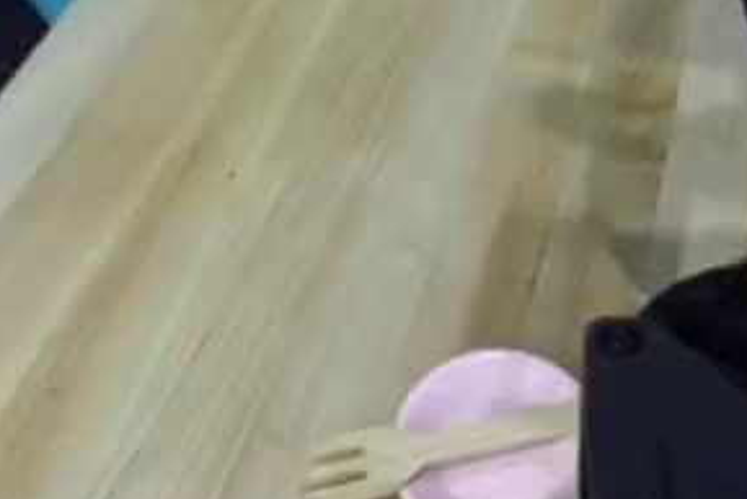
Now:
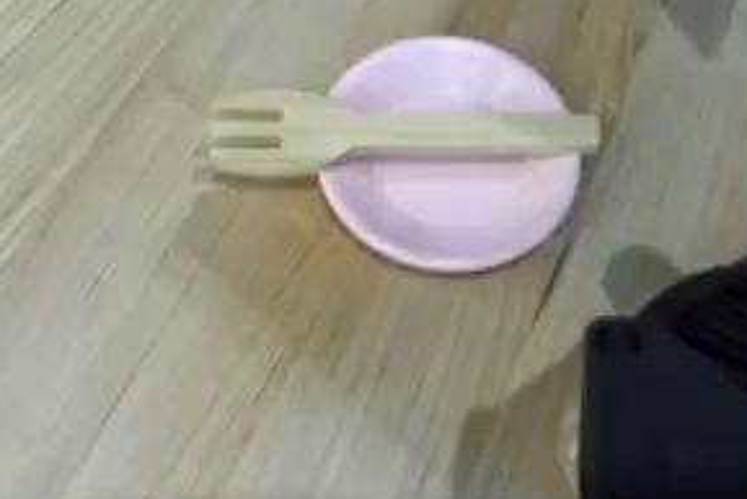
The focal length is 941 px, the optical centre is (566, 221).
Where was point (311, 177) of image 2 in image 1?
[393, 495]
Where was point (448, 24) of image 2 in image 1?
[476, 334]
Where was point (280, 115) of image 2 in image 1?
[361, 450]
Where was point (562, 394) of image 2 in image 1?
out of view
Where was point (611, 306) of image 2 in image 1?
out of view
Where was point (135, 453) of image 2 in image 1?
out of view
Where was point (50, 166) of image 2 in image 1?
out of view
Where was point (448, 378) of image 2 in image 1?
out of view
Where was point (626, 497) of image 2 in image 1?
on the gripper
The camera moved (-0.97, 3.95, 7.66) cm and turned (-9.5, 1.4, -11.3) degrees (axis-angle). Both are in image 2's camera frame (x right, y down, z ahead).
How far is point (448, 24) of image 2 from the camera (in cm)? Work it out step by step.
Same point in image 1: (476, 334)
Lens distortion: small
Without the rotation = (476, 334) rotated by (9.5, -1.4, 11.3) degrees = (448, 156)
Disparity in y = 156 - 24 = 132 px
Pixels from centre = 156 - 221 = -65 px
Depth = (focal length × move down - pixels from centre × move ahead) / disparity = (941 × 3.95 - (-65) × 7.66) / 132 = (3716.95 - (-497.9)) / 132 = 4214.85 / 132 = 31.9 cm
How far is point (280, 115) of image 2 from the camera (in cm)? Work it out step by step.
Same point in image 1: (361, 450)
Lens distortion: small
Without the rotation = (361, 450) rotated by (9.5, -1.4, 11.3) degrees = (317, 246)
Disparity in y = 246 - 115 = 131 px
Pixels from centre = 246 - 221 = 25 px
Depth = (focal length × move down - pixels from centre × move ahead) / disparity = (941 × 3.95 - 25 × 7.66) / 131 = (3716.95 - 191.5) / 131 = 3525.45 / 131 = 26.9 cm
